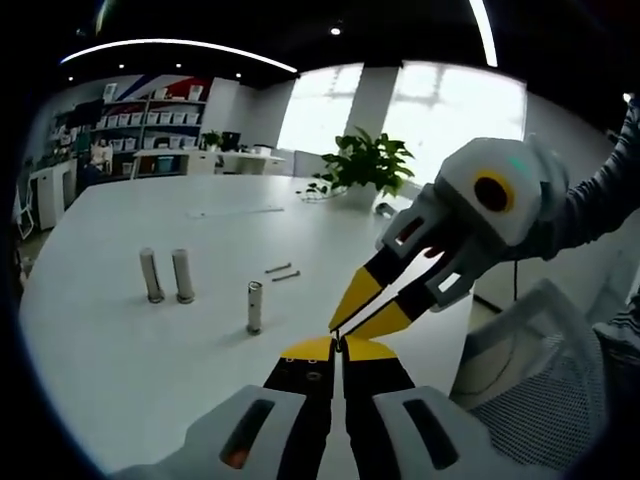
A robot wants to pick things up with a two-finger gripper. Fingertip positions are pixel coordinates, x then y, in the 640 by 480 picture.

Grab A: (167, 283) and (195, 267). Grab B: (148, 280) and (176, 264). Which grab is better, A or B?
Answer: A

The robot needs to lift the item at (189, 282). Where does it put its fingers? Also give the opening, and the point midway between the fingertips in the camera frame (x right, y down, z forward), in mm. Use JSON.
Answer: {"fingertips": [[166, 277], [198, 273]], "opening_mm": 42, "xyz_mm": [-176, 36, 200]}

